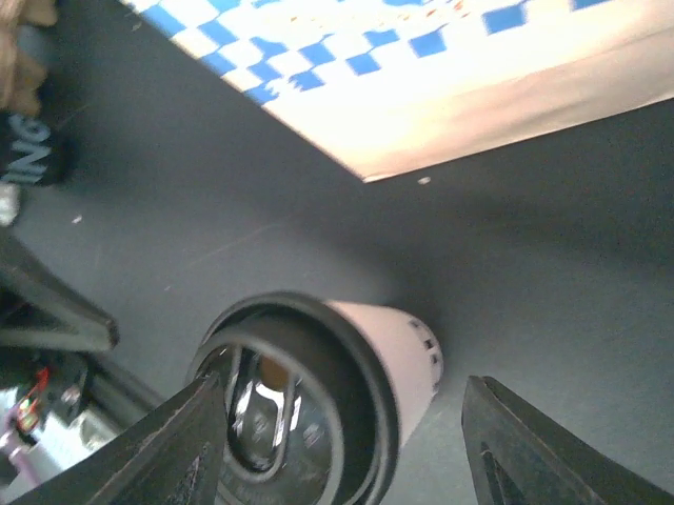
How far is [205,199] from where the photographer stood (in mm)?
333

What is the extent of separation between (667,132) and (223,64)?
0.20 metres

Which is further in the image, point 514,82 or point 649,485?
point 514,82

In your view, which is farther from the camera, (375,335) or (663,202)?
(663,202)

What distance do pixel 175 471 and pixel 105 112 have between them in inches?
17.08

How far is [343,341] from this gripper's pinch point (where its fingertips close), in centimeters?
4.1

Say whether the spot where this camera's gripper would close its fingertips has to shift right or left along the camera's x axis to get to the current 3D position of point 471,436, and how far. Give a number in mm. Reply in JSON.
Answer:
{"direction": "right", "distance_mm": 28}

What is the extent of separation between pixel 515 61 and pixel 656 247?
0.12 m

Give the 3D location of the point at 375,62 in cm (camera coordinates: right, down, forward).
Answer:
(1.5, -6.7, 14.3)

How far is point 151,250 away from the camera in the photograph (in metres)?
0.36

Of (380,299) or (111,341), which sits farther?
(380,299)

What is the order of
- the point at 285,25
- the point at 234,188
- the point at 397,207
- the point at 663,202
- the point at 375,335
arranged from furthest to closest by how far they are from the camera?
the point at 234,188 → the point at 397,207 → the point at 663,202 → the point at 375,335 → the point at 285,25

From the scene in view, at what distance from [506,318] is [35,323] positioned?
0.728ft

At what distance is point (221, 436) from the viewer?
9.6 centimetres

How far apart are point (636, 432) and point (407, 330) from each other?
115 millimetres

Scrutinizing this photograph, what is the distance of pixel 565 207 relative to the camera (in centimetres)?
20.7

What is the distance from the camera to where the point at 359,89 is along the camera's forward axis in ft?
0.53

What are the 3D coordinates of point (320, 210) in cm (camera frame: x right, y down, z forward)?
(-0.8, -2.9, 27.8)

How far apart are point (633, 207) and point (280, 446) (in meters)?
0.19

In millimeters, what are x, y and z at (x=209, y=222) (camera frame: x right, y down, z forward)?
(-99, -25, 330)

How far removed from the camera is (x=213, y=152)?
13.05 inches

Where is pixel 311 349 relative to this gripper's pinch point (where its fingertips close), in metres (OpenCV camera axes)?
(-0.010, -0.003, 0.037)

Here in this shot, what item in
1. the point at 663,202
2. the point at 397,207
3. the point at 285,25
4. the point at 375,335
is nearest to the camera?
the point at 285,25

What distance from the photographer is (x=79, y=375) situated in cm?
39.0

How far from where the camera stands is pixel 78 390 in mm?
386

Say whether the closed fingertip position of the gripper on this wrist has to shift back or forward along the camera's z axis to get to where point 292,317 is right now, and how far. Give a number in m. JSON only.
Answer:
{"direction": "forward", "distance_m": 0.051}

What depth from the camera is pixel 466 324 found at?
0.746 feet
